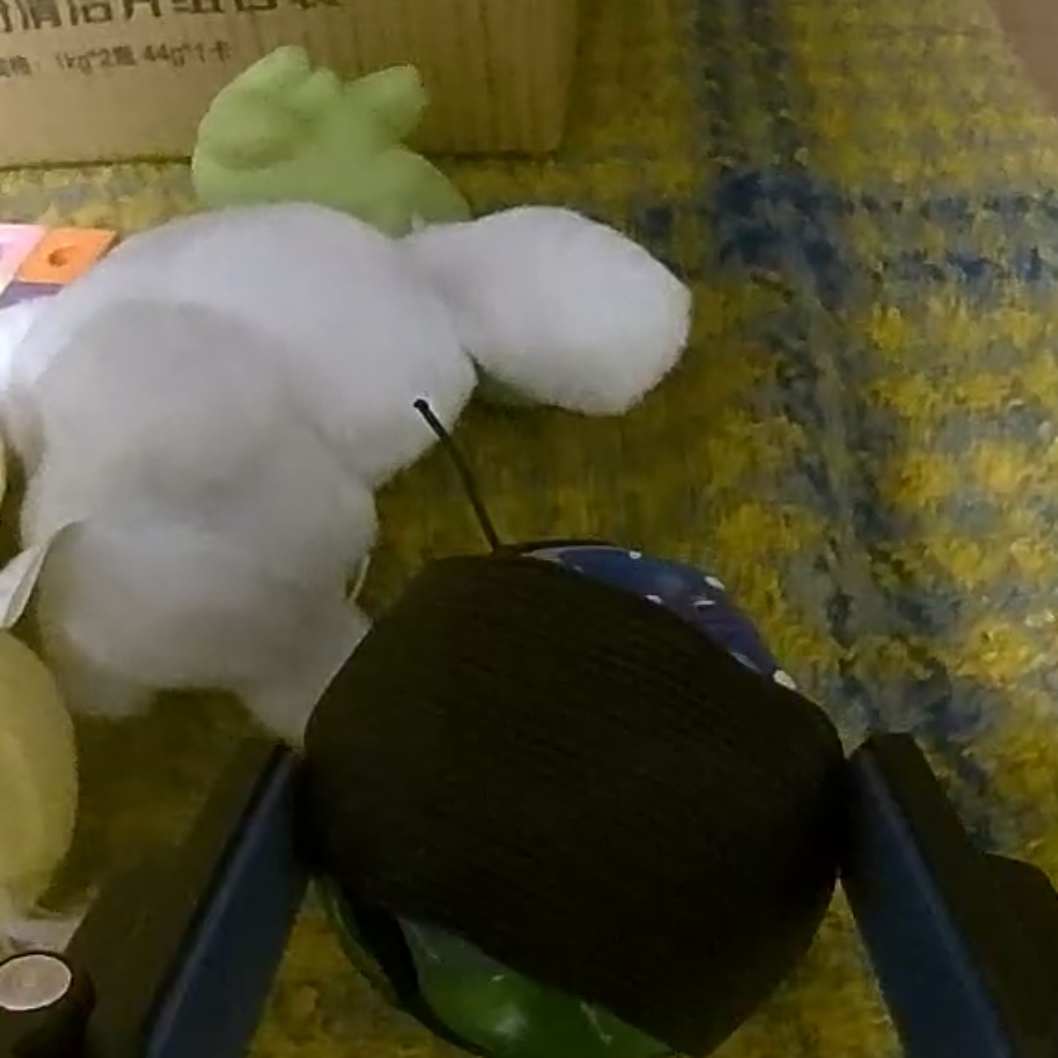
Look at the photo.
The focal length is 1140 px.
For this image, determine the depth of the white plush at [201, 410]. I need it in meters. 0.15
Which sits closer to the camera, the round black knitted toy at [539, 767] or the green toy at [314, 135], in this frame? round black knitted toy
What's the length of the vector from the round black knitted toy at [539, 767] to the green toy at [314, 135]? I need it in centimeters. 16
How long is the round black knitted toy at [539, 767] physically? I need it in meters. 0.05
